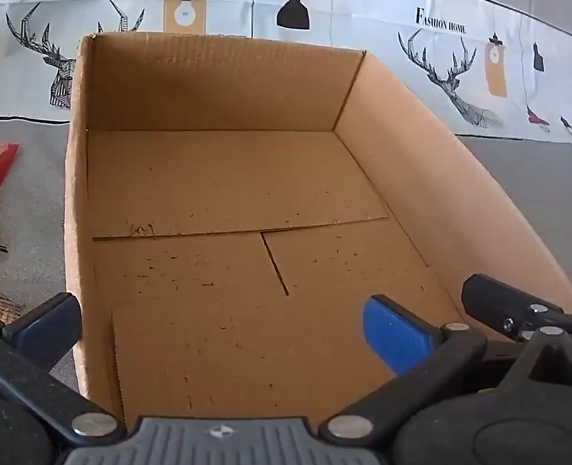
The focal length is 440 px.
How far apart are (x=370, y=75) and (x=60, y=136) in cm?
32.3

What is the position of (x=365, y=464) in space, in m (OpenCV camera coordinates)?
(0.012, 0.033, 0.056)

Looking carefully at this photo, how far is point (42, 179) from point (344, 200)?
0.922 feet

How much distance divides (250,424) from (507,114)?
33.62 inches

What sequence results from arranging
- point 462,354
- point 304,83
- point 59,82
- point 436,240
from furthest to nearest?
point 59,82 > point 304,83 > point 436,240 > point 462,354

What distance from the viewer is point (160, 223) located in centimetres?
32.5

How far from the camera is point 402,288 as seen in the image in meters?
0.348

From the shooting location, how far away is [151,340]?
262 mm

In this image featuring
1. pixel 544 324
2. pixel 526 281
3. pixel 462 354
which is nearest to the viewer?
pixel 462 354

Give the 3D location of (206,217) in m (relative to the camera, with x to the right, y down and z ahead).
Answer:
(-0.063, -0.012, 0.344)

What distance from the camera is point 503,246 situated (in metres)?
0.299

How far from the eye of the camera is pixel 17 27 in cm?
43.9

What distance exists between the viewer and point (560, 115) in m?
0.853

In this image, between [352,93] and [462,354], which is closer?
[462,354]

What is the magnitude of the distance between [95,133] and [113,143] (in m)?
0.022

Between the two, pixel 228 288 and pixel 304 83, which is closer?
pixel 228 288

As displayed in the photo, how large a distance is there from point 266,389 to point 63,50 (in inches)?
19.62

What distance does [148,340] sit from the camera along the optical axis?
0.262 meters

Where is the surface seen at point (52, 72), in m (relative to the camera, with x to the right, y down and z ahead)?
(-0.291, -0.200, 0.464)

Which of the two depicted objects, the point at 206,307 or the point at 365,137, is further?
the point at 365,137

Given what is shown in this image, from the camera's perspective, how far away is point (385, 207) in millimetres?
411

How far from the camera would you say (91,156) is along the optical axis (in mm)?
347

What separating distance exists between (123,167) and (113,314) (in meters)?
0.143
